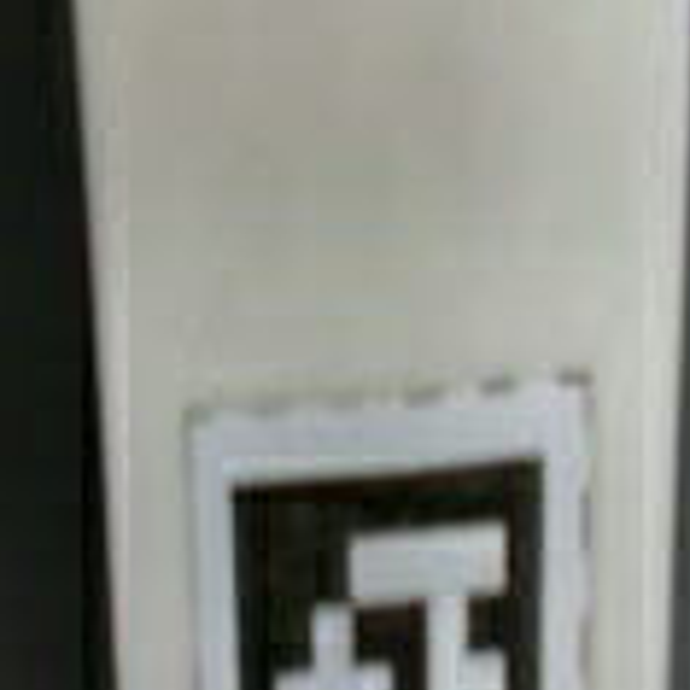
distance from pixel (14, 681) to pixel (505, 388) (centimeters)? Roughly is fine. 7cm
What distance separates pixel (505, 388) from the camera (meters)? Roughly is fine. 0.06m or so.
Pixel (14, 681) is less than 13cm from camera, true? yes
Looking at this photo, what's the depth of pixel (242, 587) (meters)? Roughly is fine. 0.06m, roughly.
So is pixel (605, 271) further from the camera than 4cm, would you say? yes
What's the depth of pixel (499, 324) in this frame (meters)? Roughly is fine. The camera is 0.06m from pixel (499, 324).
